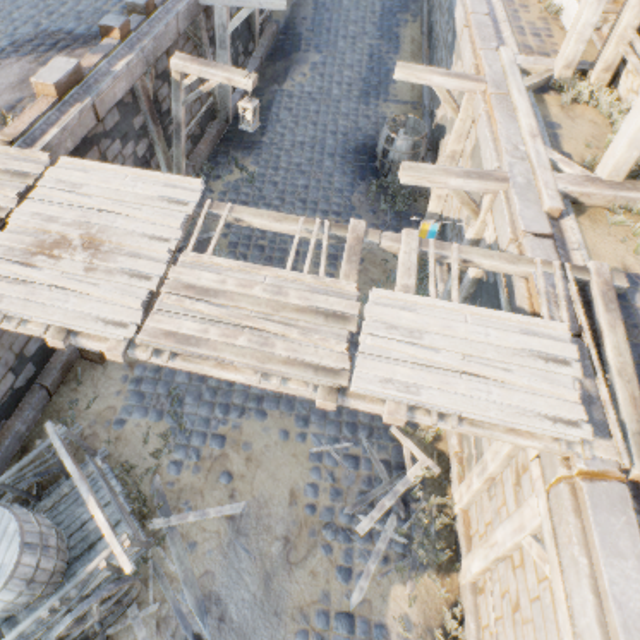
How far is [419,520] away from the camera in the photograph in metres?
8.03

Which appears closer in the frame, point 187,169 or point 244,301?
point 244,301

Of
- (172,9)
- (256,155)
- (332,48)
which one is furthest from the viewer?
(332,48)

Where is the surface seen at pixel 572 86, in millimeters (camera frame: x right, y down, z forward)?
(4078, -3869, 9048)

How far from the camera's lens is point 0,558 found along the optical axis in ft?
18.3

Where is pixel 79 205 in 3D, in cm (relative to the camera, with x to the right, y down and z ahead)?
(-291, -140, 623)

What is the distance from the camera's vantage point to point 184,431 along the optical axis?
335 inches

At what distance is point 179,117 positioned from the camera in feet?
31.5

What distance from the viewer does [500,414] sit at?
5.20 metres

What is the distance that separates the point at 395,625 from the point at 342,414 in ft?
9.12

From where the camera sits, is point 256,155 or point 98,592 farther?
point 256,155

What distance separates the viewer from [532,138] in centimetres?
778

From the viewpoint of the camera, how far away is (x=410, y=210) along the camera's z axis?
11879 mm

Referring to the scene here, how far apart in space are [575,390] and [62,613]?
216 inches

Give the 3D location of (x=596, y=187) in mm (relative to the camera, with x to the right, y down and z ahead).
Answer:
(3451, -1731, 7222)

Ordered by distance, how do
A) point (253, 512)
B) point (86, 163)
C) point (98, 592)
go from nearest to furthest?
point (98, 592) < point (86, 163) < point (253, 512)

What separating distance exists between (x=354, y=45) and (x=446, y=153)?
697cm

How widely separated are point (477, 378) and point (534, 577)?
2042 mm

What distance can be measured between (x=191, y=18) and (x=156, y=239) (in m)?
6.80

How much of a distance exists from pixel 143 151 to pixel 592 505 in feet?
28.8

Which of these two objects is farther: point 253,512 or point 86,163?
point 253,512

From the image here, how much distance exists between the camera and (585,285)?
650 centimetres

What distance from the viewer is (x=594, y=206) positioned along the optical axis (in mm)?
7403
